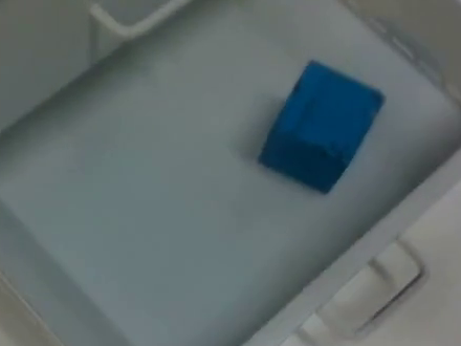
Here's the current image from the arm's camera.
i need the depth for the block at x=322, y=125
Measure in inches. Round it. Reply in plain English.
The camera is 14 in from the block at x=322, y=125.
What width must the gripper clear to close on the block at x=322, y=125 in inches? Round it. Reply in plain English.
Something like 2 in.
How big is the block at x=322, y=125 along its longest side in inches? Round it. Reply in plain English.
It measures roughly 3 in.
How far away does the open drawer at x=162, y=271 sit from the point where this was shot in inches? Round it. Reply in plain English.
It's about 16 in away.
